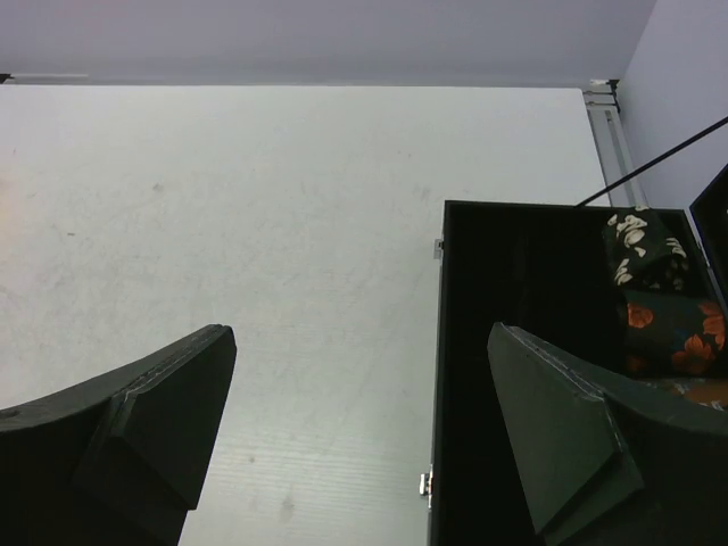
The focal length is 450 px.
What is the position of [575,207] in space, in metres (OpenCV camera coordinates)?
(0.218, -0.065, 0.456)

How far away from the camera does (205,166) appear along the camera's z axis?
25.89 inches

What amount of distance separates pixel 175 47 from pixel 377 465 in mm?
787

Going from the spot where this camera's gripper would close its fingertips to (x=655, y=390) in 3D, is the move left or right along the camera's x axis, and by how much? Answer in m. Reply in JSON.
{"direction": "right", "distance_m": 0.061}

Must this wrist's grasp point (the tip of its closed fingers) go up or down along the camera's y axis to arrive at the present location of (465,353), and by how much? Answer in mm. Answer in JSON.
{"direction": "down", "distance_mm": 54}

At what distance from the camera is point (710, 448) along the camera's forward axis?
0.055 m

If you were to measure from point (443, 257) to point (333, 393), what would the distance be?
17.1 cm

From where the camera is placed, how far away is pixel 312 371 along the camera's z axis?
0.459 m

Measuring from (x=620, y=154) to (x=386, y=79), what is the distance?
0.402 m

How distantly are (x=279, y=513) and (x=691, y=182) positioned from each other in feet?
1.921

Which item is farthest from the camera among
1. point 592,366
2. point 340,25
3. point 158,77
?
point 158,77

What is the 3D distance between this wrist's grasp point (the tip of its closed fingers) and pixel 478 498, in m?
0.294

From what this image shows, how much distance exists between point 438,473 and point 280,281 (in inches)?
11.39

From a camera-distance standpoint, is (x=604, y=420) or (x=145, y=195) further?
(x=145, y=195)

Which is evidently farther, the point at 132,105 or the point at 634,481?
the point at 132,105

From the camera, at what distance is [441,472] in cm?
32.4

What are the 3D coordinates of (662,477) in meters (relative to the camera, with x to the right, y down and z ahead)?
(0.043, 0.030, 0.064)

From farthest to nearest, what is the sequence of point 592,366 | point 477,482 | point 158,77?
point 158,77 > point 477,482 > point 592,366

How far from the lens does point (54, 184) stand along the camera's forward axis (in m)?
0.663

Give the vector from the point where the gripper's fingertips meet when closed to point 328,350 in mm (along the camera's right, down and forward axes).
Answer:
(-32, 65, 322)

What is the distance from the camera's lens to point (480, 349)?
400 millimetres

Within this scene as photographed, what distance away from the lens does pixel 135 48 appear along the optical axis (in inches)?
32.04

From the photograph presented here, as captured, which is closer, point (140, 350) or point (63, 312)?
point (140, 350)

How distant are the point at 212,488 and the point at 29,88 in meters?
0.840

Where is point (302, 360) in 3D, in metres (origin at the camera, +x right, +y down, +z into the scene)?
(-0.062, 0.092, 0.468)

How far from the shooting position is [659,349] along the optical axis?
390mm

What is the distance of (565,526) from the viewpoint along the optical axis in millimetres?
95
